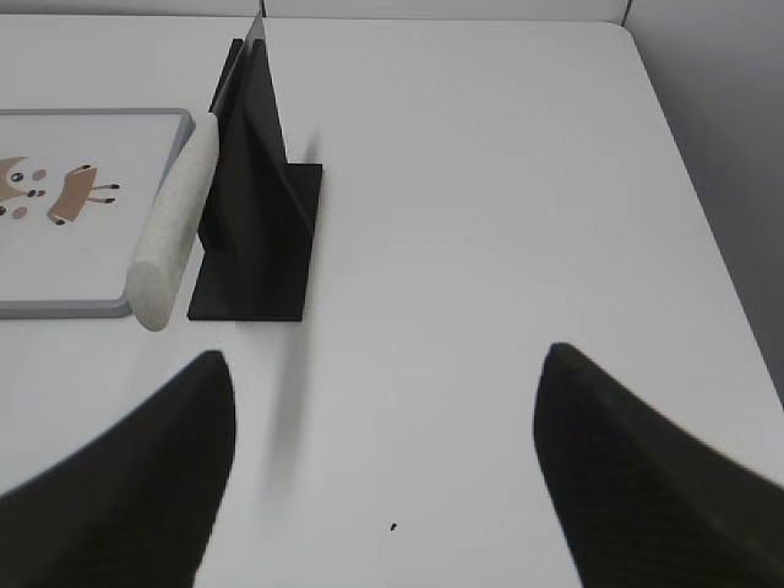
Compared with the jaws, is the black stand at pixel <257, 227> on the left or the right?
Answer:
Left, as far as I can tell.
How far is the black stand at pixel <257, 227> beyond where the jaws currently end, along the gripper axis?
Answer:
About 28.0 centimeters along the axis.
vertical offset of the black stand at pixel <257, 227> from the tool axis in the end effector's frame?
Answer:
Shift 6.6 centimeters down.
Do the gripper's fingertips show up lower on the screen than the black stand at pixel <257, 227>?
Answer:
Yes.
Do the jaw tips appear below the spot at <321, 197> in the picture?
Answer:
Yes.
